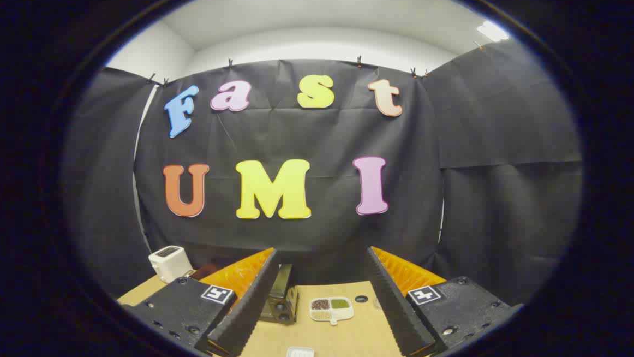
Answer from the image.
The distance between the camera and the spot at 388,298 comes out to 0.074 m.
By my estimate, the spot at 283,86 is 0.811 m from the camera.
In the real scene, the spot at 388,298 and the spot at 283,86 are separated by 1.008 m, point to point.
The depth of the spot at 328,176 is 0.815 m.
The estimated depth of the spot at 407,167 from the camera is 0.812 m.
